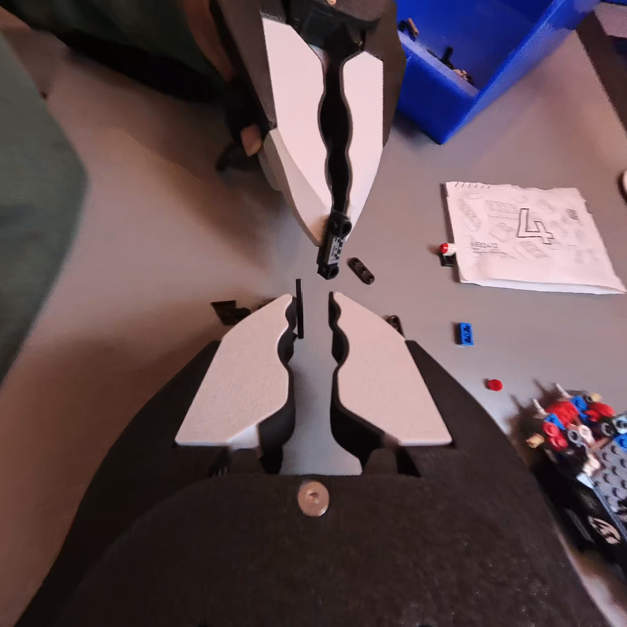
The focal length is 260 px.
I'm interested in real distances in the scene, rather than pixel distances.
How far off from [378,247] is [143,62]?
252mm

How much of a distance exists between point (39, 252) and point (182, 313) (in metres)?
0.088

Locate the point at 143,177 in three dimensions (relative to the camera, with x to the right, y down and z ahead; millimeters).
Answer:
(-127, -102, 198)

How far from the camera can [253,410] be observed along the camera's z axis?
0.229 feet

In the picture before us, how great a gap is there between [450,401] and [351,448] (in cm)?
3.1

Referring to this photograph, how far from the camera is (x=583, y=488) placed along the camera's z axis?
0.145 meters

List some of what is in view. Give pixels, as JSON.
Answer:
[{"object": "blue bin", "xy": [492, 68]}, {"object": "thin black plate", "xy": [299, 308]}]

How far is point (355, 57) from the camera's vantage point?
0.127 meters

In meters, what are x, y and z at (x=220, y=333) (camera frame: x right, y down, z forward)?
(-0.060, 0.013, 0.170)

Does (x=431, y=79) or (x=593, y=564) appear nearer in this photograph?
(x=593, y=564)

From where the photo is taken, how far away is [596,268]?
0.214 metres

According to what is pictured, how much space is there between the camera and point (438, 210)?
223mm

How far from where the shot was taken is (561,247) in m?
0.214

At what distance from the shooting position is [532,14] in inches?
12.70

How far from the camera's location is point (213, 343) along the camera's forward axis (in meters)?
0.094

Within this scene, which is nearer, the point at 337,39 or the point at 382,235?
the point at 337,39

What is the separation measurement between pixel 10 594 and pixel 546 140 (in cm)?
50.6

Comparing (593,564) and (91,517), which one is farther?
(593,564)
